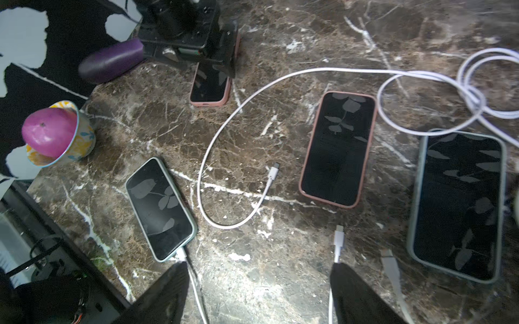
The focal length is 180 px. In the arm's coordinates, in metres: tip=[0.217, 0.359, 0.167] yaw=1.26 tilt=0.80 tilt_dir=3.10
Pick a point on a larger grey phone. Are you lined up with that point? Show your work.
Larger grey phone: at (456, 204)
Spot straight below the gripper: (288, 244)
Error right in the image ≈ 0.187 m
Error up in the image ≈ 0.045 m
Image right, in the arm's axes = (cos(yaw), sin(yaw)) = (cos(1.26), sin(1.26)) = (0.306, 0.952)
Image up, in the arm's axes = (-sin(yaw), cos(yaw)) = (-0.952, 0.306)
Move = error right * image right + error up * image up = 0.187 * (0.306, 0.952) + 0.045 * (-0.952, 0.306) = (0.014, 0.192) m
Goal = tip + move = (0.217, 0.359) + (0.014, 0.192) = (0.231, 0.551) m
Length of the move = sqrt(0.014^2 + 0.192^2) = 0.193 m
Lined up (within 0.02 m)? 0.193 >= 0.02, so no
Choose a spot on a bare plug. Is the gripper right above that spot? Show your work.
Bare plug: at (338, 239)
Spot straight below the gripper: (288, 244)
Error right in the image ≈ 0.060 m
Error up in the image ≈ 0.008 m
Image right, in the arm's axes = (cos(yaw), sin(yaw)) = (cos(1.26), sin(1.26)) = (0.306, 0.952)
Image up, in the arm's axes = (-sin(yaw), cos(yaw)) = (-0.952, 0.306)
Move = error right * image right + error up * image up = 0.060 * (0.306, 0.952) + 0.008 * (-0.952, 0.306) = (0.011, 0.060) m
Goal = tip + move = (0.217, 0.359) + (0.011, 0.060) = (0.228, 0.419) m
Length of the move = sqrt(0.011^2 + 0.060^2) = 0.061 m
Lined up (within 0.02 m)? 0.061 >= 0.02, so no
